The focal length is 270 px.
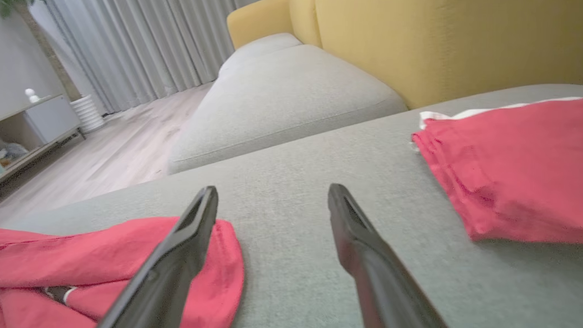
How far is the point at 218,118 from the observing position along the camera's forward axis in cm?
66.9

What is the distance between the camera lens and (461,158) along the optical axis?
0.21 m

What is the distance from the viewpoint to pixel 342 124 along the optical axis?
568 mm

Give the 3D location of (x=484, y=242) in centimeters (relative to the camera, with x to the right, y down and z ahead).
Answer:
(12.5, 5.1, 18.4)

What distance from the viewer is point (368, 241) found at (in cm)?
7.9

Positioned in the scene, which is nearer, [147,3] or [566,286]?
[566,286]

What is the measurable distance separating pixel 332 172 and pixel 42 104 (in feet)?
9.69

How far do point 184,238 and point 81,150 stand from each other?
2907mm

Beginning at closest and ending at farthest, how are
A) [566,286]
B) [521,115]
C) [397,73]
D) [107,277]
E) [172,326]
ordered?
[172,326], [566,286], [107,277], [521,115], [397,73]

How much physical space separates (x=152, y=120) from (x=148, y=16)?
1506 mm

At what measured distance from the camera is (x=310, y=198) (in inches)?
10.23

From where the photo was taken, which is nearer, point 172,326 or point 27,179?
point 172,326

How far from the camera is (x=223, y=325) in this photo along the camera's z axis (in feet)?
0.54

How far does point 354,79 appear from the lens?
0.67 metres

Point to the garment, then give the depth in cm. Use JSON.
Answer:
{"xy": [96, 277], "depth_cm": 20.0}

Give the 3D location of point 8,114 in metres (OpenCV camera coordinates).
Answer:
(-2.160, -0.383, 1.872)

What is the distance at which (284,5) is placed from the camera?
247.1 centimetres
